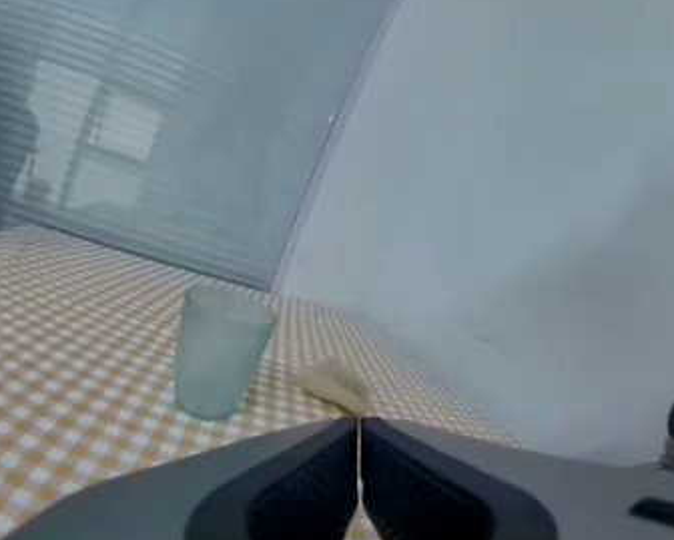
Query: Need depth of the surface at (317, 189) from the camera.
Options: 46.3 cm | 70.4 cm
Result: 70.4 cm
Query: Along the viewing direction, how far away is the surface at (243, 243)?
Options: 68.1 cm | 116.6 cm | 23.2 cm | 39.8 cm
Result: 68.1 cm
Query: Please tell me the depth of the surface at (321, 113) as seen from the camera.
Options: 39.7 cm | 66.9 cm
Result: 66.9 cm
Query: For this image, determine the depth of the surface at (209, 19).
Options: 35.8 cm | 51.3 cm
Result: 51.3 cm
Query: If you measured straight from the surface at (209, 19) to the surface at (444, 177) with a ruler, what would you get?
Options: 116.2 cm | 62.9 cm
Result: 62.9 cm
Query: How far back from the lens is the surface at (444, 177)?
Options: 39.3 cm | 111.2 cm | 187.0 cm | 66.1 cm
Result: 66.1 cm
Query: What's the 3D distance the surface at (317, 189) to the surface at (321, 113)?
Options: 18.3 cm | 10.7 cm
Result: 18.3 cm
Query: Guess how far the surface at (301, 91) is from the lens.
Options: 29.4 cm | 63.7 cm
Result: 63.7 cm
